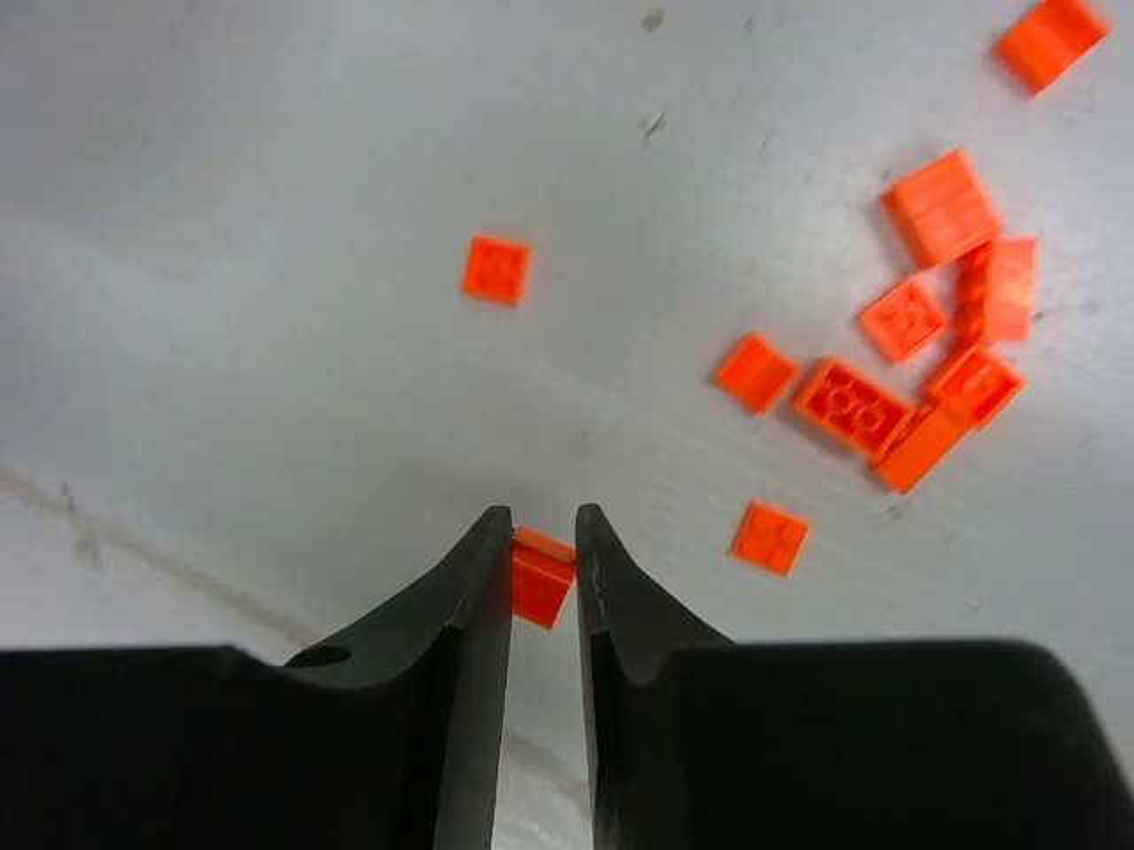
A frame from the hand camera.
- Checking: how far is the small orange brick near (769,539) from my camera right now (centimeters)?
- 19.0 cm.
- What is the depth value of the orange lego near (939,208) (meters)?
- 0.161 m.
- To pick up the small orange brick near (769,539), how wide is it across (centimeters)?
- 1.6 cm.
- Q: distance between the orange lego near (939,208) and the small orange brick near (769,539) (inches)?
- 3.6 in.
